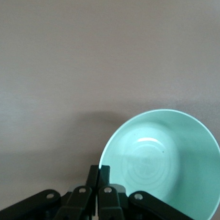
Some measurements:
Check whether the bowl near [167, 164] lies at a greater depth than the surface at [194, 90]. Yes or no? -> No
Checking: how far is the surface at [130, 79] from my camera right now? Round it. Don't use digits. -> Twenty-six centimetres
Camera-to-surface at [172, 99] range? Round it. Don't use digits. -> Twenty-six centimetres
